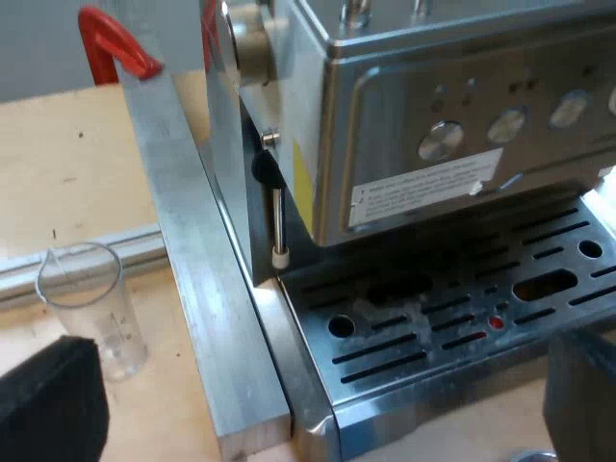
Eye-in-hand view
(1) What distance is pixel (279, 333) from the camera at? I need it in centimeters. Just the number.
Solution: 43
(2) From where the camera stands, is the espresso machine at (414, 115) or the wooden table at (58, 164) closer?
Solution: espresso machine
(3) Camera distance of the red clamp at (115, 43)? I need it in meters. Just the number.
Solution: 0.63
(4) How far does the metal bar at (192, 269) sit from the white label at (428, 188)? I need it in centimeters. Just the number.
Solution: 26
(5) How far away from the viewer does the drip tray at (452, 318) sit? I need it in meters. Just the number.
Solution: 0.44
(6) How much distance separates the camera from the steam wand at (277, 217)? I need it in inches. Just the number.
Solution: 15
